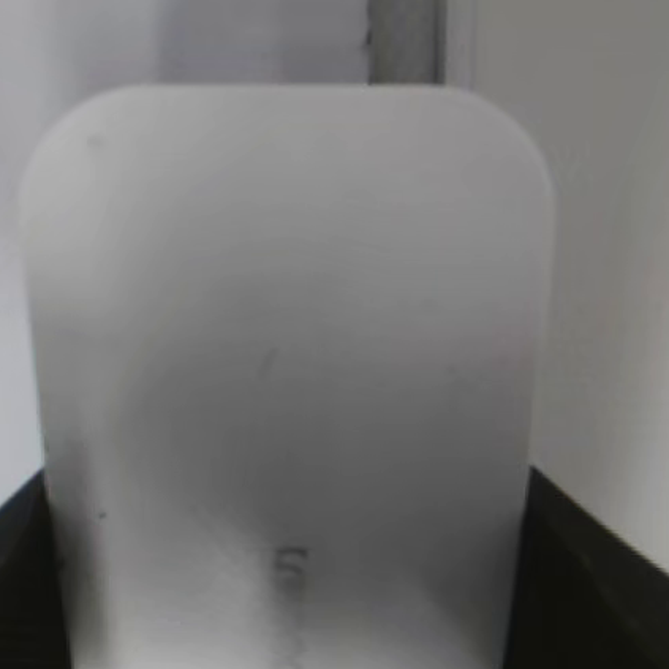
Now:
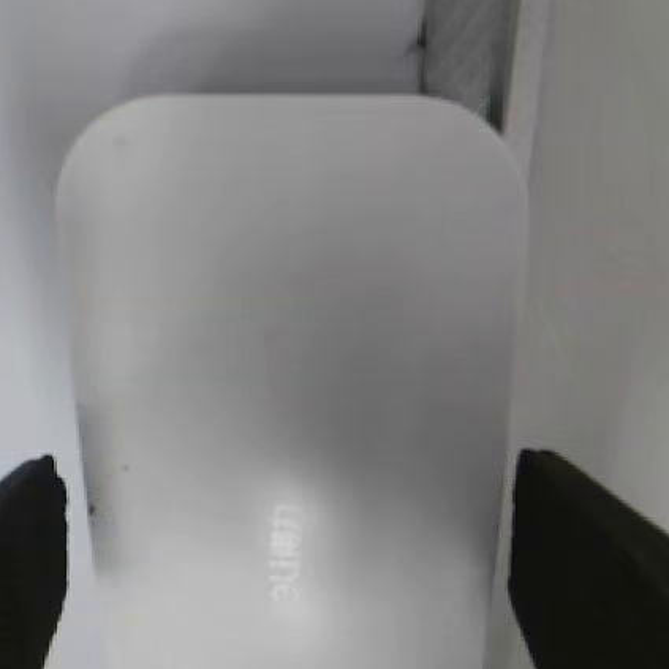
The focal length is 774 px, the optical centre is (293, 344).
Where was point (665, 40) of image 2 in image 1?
[586, 81]
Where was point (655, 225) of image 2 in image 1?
[595, 242]
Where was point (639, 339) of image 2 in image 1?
[592, 346]
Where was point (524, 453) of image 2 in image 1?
on the gripper
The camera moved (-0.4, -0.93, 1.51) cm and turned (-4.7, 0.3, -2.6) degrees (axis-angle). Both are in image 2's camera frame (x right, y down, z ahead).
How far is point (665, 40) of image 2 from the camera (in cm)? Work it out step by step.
Match in image 1: (586, 81)
Lens distortion: small
Corrected for the turn = (586, 81) rotated by (4.7, -0.3, 2.6) degrees = (604, 23)
Disparity in x = 604 - 665 = -61 px
Pixels from centre = 604 - 293 = 311 px
Depth = (focal length * move right - pixels from centre * move ahead) / disparity = (774 * (-0.4) - 311 * 1.51) / (-61) = (-309.6 - 469.61) / (-61) = -779.21 / (-61) = 12.8 cm
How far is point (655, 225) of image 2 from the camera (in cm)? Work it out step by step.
Match in image 1: (595, 242)
Lens distortion: small
Corrected for the turn = (595, 242) rotated by (4.7, -0.3, 2.6) degrees = (600, 191)
Disparity in x = 600 - 655 = -55 px
Pixels from centre = 600 - 293 = 307 px
Depth = (focal length * move right - pixels from centre * move ahead) / disparity = (774 * (-0.4) - 307 * 1.51) / (-55) = (-309.6 - 463.57) / (-55) = -773.17 / (-55) = 14.1 cm
